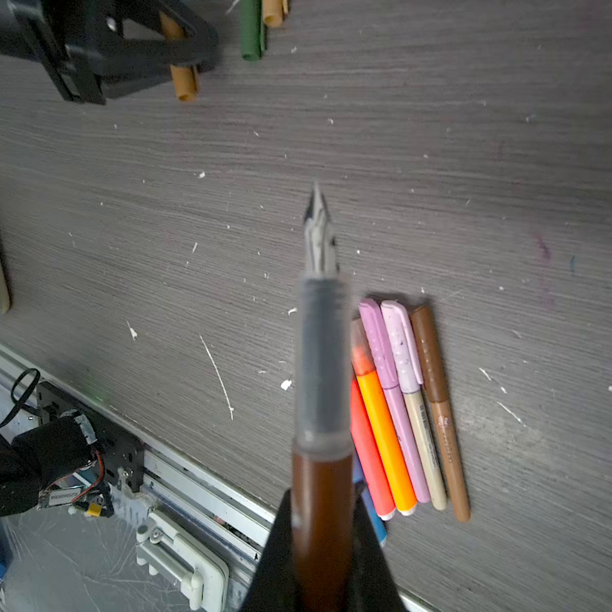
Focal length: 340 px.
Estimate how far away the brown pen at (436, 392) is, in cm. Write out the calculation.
Actual span: about 13.6 cm
Endpoints: (419, 307), (464, 521)
Span in pixels = sqrt((464 - 419)^2 + (521 - 307)^2) = 219 px
Depth = focal length * actual span / span in pixels = 340 * 13.6 / 219 = 21.1 cm
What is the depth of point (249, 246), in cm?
27.8
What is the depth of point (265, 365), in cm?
29.0
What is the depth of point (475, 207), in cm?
20.1
